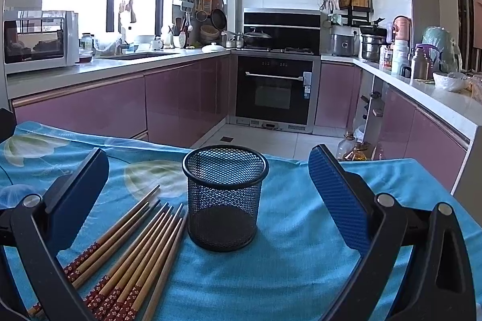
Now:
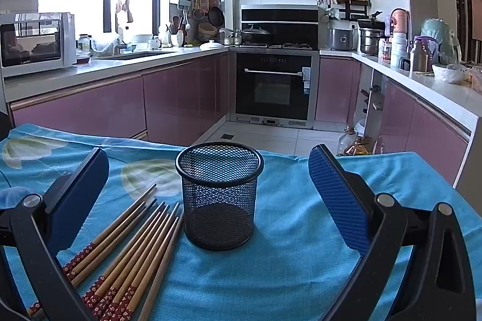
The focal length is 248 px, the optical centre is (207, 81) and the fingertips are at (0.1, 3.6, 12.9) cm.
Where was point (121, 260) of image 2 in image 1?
[125, 259]
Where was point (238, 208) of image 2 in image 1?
[242, 210]
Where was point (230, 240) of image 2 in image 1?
[233, 242]
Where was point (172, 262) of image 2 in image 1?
[176, 262]
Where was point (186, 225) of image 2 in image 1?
[190, 226]
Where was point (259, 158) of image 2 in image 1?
[264, 161]
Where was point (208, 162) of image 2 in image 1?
[213, 165]
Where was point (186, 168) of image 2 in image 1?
[192, 169]
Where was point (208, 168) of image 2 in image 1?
[213, 171]
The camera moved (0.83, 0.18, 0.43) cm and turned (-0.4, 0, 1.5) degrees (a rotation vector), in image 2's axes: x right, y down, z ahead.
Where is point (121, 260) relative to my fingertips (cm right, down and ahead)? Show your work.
Match in image 1: (125, 259)
Lens distortion: too large to triangulate
Depth ≈ 19.3 cm
Right of the camera ≈ -8.8 cm
Down from the camera ≈ 18.3 cm
Offset = (right, down, depth) − fingertips = (-8.8, 18.3, 19.3) − (0.1, 3.6, 12.9) = (-8.9, 14.7, 6.4) cm
Between the fingers? no
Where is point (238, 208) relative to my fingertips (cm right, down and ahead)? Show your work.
Match in image 1: (242, 210)
Lens distortion: too large to triangulate
Depth ≈ 21.4 cm
Right of the camera ≈ 3.1 cm
Down from the camera ≈ 12.3 cm
Offset = (right, down, depth) − fingertips = (3.1, 12.3, 21.4) − (0.1, 3.6, 12.9) = (3.0, 8.7, 8.5) cm
Between the fingers? no
